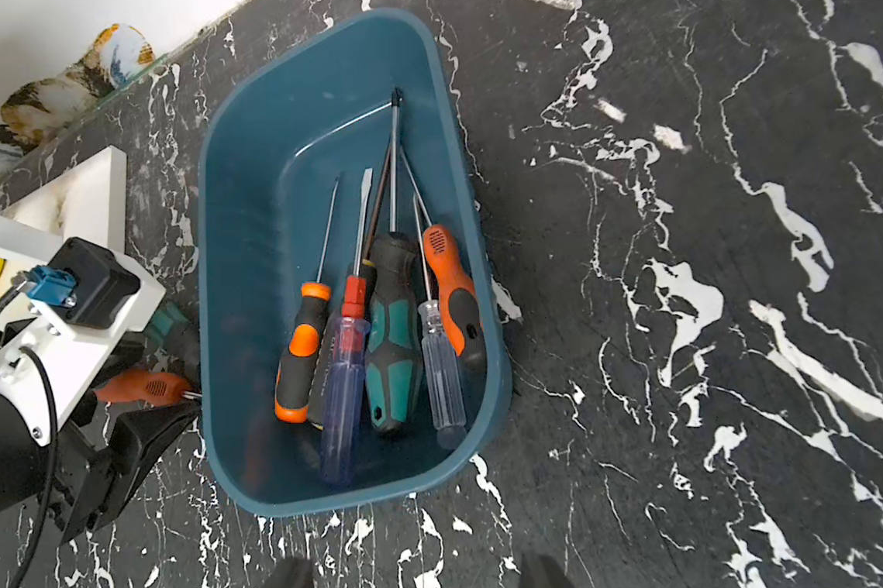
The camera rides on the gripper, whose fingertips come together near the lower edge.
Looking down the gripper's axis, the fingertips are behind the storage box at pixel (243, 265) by 0.246 m.
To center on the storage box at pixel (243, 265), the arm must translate left.
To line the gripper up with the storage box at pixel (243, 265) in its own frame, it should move 0.116 m to the left and 0.053 m down.
